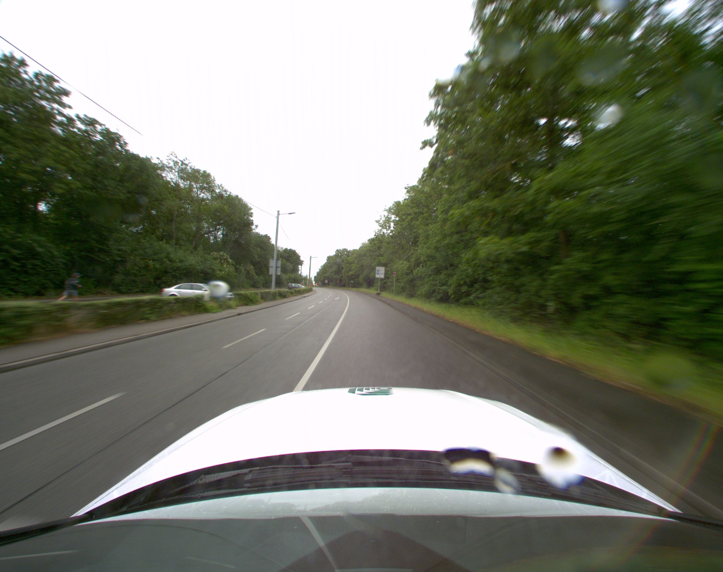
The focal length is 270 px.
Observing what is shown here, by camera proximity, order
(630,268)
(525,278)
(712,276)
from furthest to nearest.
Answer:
(525,278)
(630,268)
(712,276)

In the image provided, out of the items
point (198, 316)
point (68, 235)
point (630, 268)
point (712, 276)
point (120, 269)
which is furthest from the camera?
point (120, 269)

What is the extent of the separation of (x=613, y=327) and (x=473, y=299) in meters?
9.21

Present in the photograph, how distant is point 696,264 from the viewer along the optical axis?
4.24 m

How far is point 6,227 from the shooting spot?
1992 cm

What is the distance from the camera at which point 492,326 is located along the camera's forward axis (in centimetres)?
804

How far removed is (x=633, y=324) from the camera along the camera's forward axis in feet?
20.4

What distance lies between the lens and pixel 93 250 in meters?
25.7

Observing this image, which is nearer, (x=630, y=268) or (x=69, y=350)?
(x=630, y=268)

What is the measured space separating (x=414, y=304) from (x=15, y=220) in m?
29.8

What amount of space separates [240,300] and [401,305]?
1145 centimetres

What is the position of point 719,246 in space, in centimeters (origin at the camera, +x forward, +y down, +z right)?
(421, -58, 550)

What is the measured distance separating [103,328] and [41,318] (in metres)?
1.61

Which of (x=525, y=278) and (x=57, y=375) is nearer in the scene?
(x=57, y=375)

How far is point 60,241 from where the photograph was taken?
29.3 m

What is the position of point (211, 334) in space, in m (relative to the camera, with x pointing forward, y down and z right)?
(8.80, 1.62, -5.05)

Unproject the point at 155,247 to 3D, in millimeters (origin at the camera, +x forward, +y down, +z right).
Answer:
(31114, -4198, -24260)

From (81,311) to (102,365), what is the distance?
14.4 ft

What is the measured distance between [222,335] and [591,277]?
39.6 ft

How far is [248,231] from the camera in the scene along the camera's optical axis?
170 ft

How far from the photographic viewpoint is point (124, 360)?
581 cm

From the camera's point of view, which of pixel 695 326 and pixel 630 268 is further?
pixel 630 268

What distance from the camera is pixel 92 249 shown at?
82.7 ft
